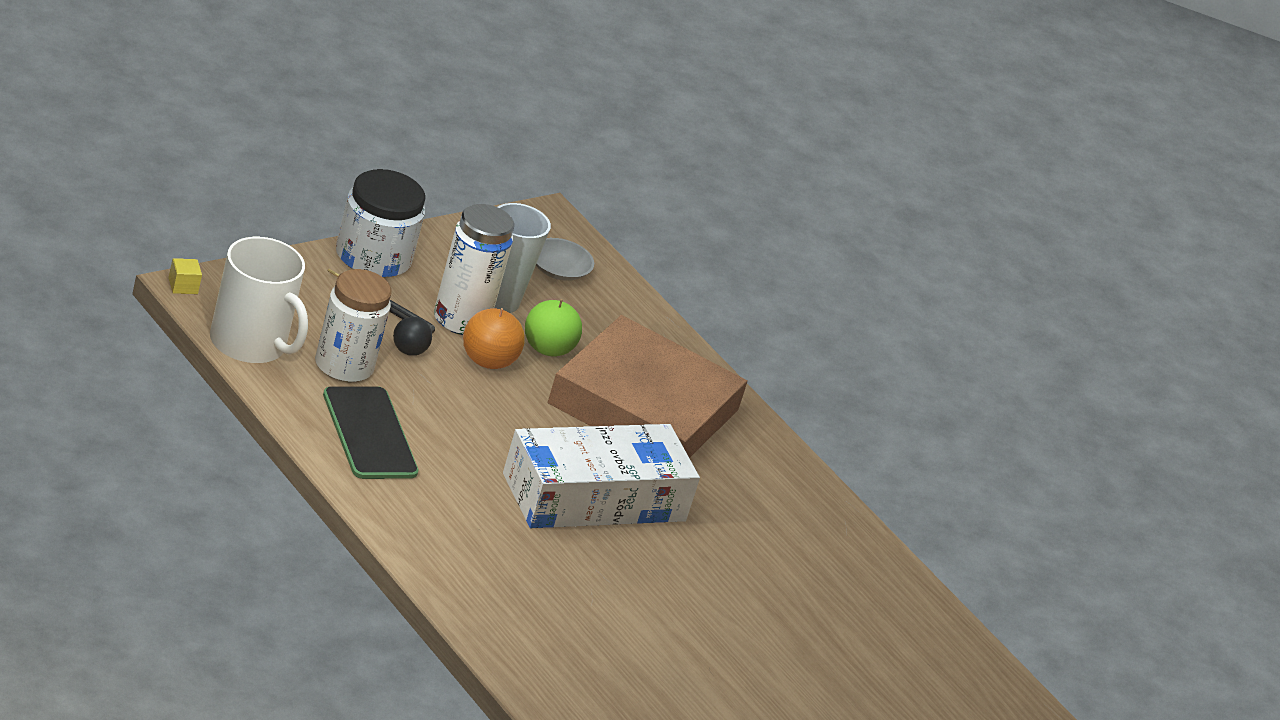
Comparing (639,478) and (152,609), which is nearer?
(639,478)

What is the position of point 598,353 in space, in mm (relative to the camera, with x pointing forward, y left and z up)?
(4129, 46, 7)

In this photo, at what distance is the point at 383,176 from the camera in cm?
420.9

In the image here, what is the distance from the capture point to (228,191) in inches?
217.30

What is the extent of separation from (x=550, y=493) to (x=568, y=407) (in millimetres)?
214

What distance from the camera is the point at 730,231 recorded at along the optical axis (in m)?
5.77

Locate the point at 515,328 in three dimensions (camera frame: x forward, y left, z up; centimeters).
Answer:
(410.4, 13.6, 3.4)

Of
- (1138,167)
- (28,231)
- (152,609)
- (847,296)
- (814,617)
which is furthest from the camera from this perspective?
(1138,167)

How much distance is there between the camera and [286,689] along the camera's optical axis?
4.68m

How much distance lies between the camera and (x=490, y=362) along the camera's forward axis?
4102 mm

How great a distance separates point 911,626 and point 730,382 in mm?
374

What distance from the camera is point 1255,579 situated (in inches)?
211.56

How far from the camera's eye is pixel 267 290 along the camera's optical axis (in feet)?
13.05

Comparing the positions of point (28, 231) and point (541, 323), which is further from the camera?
point (28, 231)

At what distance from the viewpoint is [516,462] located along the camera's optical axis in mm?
3949

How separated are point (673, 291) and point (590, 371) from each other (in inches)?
59.31

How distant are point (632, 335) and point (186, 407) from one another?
1.10m
